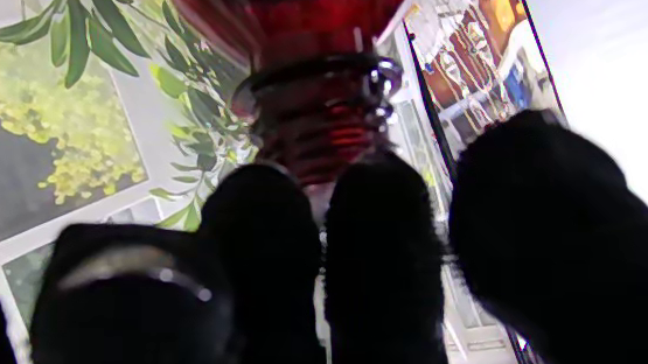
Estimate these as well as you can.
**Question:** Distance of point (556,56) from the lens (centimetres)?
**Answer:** Approx. 402.9 cm.

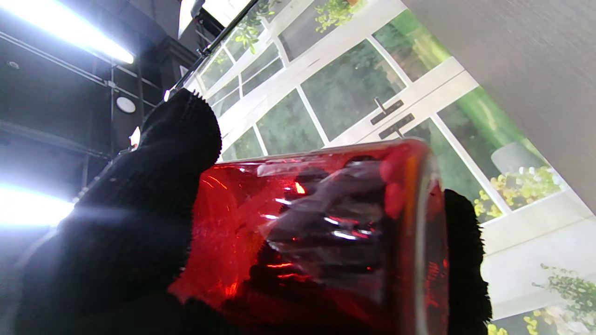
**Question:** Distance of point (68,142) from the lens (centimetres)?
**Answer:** Approx. 241.0 cm.

